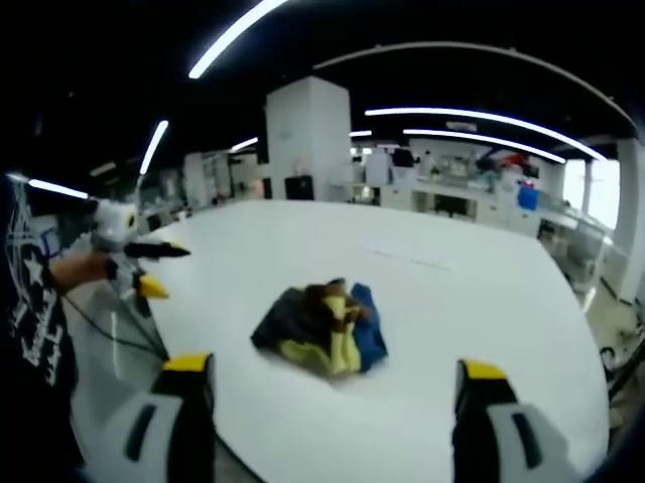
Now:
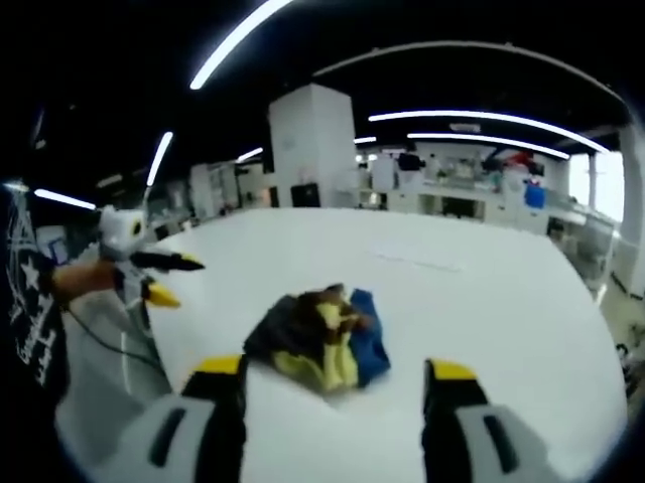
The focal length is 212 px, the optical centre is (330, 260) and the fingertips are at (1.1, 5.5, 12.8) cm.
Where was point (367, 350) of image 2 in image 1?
[368, 338]
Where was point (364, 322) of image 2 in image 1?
[365, 313]
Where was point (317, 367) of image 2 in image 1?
[324, 354]
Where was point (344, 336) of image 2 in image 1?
[348, 326]
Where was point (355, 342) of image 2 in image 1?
[357, 332]
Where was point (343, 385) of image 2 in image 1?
[347, 370]
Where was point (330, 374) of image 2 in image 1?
[336, 360]
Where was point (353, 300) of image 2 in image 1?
[353, 293]
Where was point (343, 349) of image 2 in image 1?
[347, 338]
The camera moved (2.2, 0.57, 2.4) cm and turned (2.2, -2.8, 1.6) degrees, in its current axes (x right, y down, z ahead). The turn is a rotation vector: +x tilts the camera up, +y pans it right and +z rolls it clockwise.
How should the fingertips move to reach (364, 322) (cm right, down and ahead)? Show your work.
In image 1: (365, 313)
Lens distortion: small
Without the rotation = (365, 313) rotated by (-2.2, 2.8, -1.6) degrees = (378, 321)
Disparity in x = 378 − 364 = 14 px
Pixels from centre = 378 − 330 = 48 px
Depth = (focal length × move right − pixels from centre × move ahead) ÷ disparity = (212 × 2.2 − 48 × 2.4) ÷ 14 = (466.4 − 115.2) ÷ 14 = 351.2 ÷ 14 = 25.1 cm
Right of the camera ≈ 4.2 cm
Down from the camera ≈ 7.7 cm
Offset = (right, down, depth) − fingertips = (4.2, 7.7, 25.1) − (1.1, 5.5, 12.8) = (3.1, 2.2, 12.3) cm
Is that point where the fingertips would close? no
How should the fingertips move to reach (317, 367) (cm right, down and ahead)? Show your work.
In image 1: (324, 354)
Lens distortion: small
Without the rotation = (324, 354) rotated by (-2.2, 2.8, -1.6) degrees = (337, 364)
Disparity in x = 337 − 317 = 20 px
Pixels from centre = 337 − 330 = 7 px
Depth = (focal length × move right − pixels from centre × move ahead) ÷ disparity = (212 × 2.2 − 7 × 2.4) ÷ 20 = (466.4 − 16.8) ÷ 20 = 449.6 ÷ 20 = 22.5 cm
Right of the camera ≈ -1.5 cm
Down from the camera ≈ 12.6 cm
Offset = (right, down, depth) − fingertips = (-1.5, 12.6, 22.5) − (1.1, 5.5, 12.8) = (-2.6, 7.1, 9.7) cm
Is that point where the fingertips would close? no
